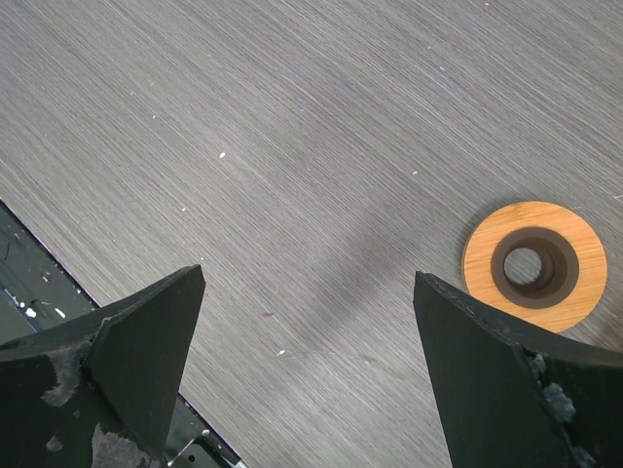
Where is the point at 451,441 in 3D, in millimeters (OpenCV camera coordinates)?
(40, 61, 111)

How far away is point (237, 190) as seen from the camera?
0.347m

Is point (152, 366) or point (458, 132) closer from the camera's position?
point (152, 366)

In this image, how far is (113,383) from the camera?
8.5 centimetres

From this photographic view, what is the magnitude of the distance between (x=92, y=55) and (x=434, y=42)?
1.076ft

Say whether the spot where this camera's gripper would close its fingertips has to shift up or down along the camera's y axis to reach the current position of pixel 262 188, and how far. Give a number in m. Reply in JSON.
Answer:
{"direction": "up", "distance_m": 0.058}

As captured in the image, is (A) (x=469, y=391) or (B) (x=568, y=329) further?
(B) (x=568, y=329)

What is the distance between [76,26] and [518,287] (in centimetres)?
47.9

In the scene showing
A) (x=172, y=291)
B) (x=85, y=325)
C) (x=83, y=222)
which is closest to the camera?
(x=85, y=325)

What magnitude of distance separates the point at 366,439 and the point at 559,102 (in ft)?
1.049

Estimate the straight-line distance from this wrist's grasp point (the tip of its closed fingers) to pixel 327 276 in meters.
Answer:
0.183

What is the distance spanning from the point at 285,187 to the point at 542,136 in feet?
0.710

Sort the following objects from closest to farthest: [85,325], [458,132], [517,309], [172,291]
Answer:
[85,325], [172,291], [517,309], [458,132]

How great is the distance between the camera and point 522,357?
7.3 cm

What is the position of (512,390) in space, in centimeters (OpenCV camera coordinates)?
(4.1, 3.2, 7.7)

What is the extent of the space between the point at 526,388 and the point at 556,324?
250 millimetres

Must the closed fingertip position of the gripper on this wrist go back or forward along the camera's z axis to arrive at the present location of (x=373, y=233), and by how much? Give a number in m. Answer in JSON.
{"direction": "forward", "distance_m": 0.177}

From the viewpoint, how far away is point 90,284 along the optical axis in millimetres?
369

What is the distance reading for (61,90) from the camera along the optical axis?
0.381m

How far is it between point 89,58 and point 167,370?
382 millimetres

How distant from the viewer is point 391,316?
1.054 feet

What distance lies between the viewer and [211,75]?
355 mm

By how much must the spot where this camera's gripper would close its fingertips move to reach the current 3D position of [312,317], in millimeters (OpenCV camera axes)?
(3, 55, 183)

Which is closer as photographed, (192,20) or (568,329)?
(568,329)

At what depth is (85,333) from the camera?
82 mm

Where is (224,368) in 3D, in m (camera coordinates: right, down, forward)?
(-0.080, 0.121, 0.344)

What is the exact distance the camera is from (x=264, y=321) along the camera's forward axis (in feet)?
1.112
